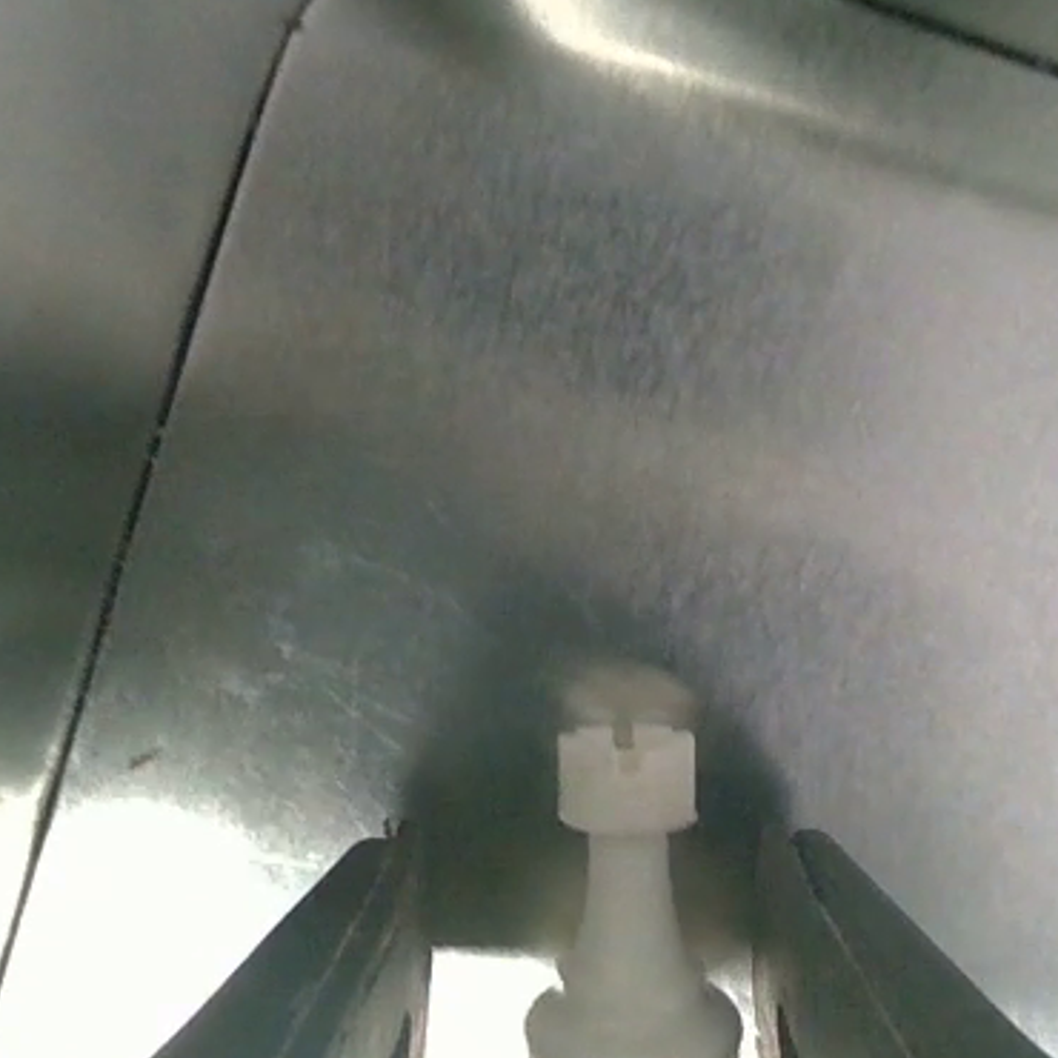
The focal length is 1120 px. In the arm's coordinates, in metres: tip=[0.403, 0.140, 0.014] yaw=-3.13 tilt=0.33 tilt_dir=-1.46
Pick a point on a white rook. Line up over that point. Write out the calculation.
White rook: pixel (627, 933)
Going straight down, the gripper lands at: (589, 892)
Gap right in the picture ≈ 0.003 m
Gap up in the picture ≈ 0.002 m
Picture right, in the arm's axes = (cos(yaw), sin(yaw)) = (cos(-3.13), sin(-3.13)) = (-1.000, -0.012)
Picture up, in the arm's axes = (-sin(yaw), cos(yaw)) = (0.012, -1.000)
Move = gap right * picture right + gap up * picture up = 0.003 * (-1.000, -0.012) + 0.002 * (0.012, -1.000) = (-0.003, -0.002) m
Target = tip + move = (0.403, 0.140) + (-0.003, -0.002) = (0.400, 0.138) m
Distance to move = sqrt((-0.003)^2 + (-0.002)^2) = 0.004 m
Already lined up (within 0.02 m)? 0.004 < 0.02, so yes
